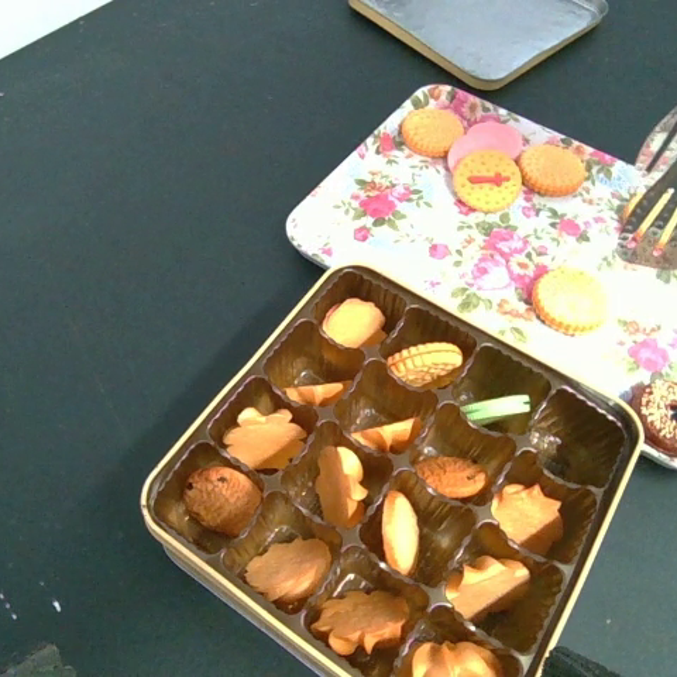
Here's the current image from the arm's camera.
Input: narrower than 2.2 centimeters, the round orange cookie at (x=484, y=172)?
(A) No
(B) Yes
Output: (A) No
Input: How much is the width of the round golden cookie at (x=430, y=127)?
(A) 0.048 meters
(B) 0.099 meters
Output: (A) 0.048 meters
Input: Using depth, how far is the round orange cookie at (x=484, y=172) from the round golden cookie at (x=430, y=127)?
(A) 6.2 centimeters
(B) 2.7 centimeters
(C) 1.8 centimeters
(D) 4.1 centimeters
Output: (A) 6.2 centimeters
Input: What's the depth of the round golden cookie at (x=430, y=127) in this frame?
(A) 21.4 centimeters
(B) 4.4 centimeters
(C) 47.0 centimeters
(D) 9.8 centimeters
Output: (C) 47.0 centimeters
